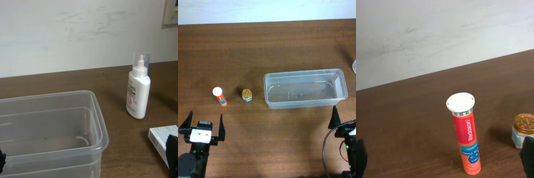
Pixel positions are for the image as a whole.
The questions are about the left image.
Depth-wise, along the approach, the white pump bottle near [138, 90] lies in front of the fingers by 22 cm.
For alignment with the white pump bottle near [138, 90], the direction of travel is right.
